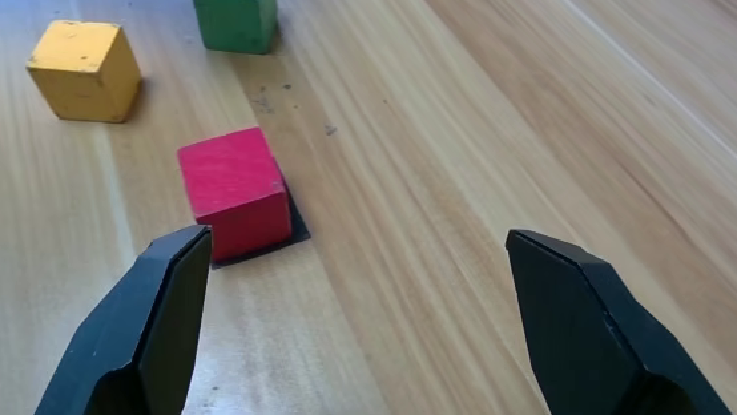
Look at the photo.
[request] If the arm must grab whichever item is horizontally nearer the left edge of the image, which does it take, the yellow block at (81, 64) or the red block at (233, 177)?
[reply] the yellow block
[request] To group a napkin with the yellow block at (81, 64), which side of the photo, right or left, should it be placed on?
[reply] left
